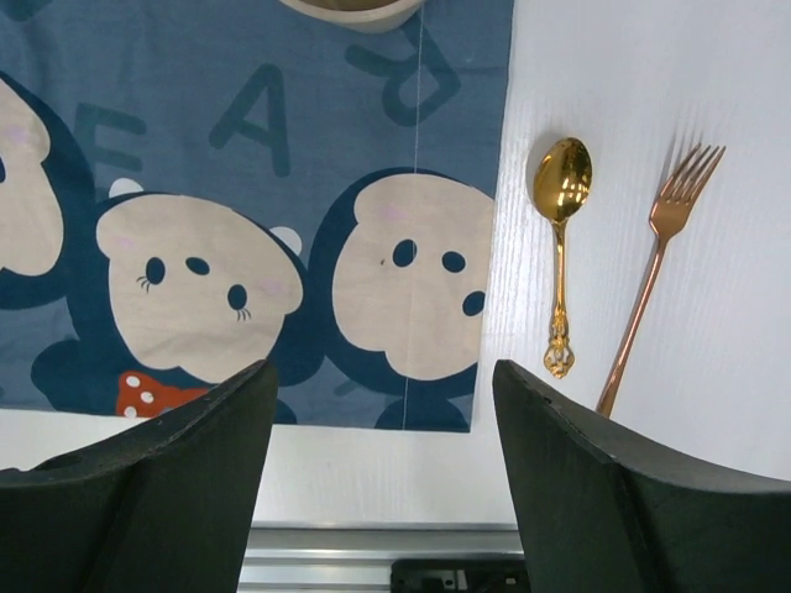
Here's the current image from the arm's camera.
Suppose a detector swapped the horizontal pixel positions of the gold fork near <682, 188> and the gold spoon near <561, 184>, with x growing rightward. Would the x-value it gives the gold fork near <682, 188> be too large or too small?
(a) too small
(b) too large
a

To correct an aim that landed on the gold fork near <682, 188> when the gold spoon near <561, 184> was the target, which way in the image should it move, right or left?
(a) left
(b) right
a

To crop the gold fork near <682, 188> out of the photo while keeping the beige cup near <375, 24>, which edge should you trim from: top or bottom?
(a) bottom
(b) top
a

